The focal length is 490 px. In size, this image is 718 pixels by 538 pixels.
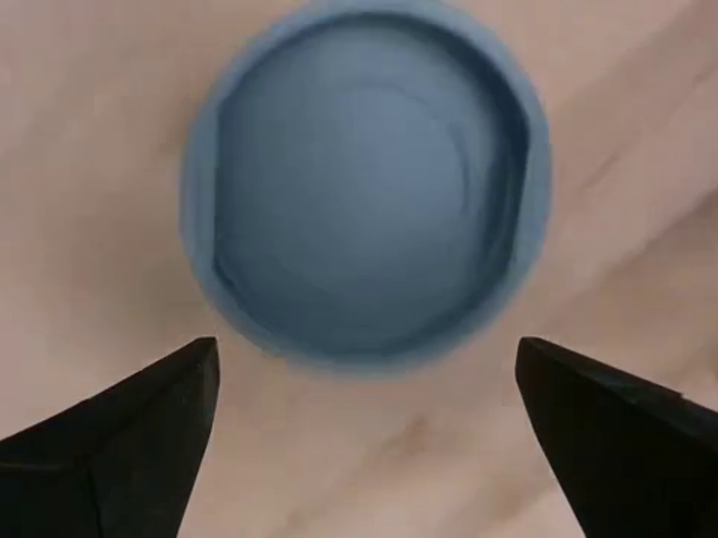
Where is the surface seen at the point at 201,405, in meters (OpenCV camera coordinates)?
(-0.031, 0.026, 0.091)

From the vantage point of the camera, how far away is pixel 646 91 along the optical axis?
4.86 inches

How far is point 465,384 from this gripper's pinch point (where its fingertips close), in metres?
0.035

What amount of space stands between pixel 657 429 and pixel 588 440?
0.017 metres

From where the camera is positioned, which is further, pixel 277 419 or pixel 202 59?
pixel 277 419

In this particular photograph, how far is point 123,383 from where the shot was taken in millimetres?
78

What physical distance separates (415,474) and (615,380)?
7.0 cm

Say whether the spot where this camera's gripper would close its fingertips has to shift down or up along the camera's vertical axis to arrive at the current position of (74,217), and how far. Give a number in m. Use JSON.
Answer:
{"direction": "up", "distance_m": 0.030}

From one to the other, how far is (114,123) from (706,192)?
0.149m

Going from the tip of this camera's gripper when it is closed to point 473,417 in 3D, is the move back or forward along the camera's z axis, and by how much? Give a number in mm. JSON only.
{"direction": "forward", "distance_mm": 25}

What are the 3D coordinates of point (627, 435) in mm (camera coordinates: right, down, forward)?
(41, 25, 75)

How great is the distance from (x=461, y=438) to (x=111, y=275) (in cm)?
10.0

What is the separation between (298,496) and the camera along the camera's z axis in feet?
0.422

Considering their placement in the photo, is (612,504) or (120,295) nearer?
(612,504)

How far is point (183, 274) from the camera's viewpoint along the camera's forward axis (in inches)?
4.22

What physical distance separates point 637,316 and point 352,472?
0.299 feet

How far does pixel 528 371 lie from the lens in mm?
104

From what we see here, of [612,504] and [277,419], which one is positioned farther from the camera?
[277,419]

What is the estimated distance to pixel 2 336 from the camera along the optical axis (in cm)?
10.1

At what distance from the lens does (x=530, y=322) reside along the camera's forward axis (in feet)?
0.433

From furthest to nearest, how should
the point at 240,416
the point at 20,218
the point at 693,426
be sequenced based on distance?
the point at 240,416 > the point at 20,218 > the point at 693,426

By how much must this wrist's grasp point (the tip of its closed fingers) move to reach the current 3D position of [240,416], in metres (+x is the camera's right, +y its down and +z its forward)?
(-0.034, 0.018, 0.010)

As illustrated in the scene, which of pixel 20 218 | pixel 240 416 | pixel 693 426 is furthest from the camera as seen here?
pixel 240 416

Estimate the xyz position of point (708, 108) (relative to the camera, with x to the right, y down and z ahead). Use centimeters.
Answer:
(8.9, -4.1, 12.9)

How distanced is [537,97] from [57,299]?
0.117 meters

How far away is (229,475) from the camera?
0.123 m

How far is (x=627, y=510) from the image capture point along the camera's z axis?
0.248 ft
